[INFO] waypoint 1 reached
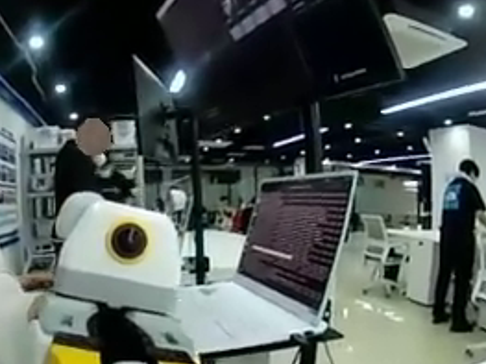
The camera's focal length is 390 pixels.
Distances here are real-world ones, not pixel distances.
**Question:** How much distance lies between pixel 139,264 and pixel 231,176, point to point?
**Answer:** ~4.6 m

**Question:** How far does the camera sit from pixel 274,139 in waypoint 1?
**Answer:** Estimated at 4.8 m.

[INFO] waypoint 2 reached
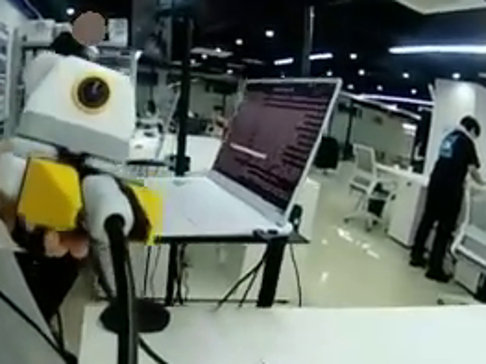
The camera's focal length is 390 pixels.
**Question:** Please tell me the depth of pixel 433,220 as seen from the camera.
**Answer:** Roughly 3.3 m.

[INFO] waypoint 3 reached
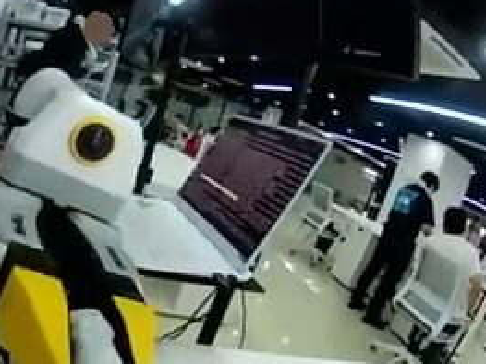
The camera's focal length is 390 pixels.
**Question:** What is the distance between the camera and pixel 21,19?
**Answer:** Looks like 3.6 m.

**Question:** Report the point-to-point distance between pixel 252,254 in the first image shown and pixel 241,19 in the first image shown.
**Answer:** I get 0.5 m.

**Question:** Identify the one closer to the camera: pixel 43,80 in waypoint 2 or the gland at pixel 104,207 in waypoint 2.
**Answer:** Going with the gland at pixel 104,207 in waypoint 2.

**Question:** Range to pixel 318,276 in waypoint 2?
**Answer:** Roughly 2.8 m.

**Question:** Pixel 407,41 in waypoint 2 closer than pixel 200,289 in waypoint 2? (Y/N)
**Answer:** N

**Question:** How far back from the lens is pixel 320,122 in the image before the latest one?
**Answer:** About 0.6 m from the camera.

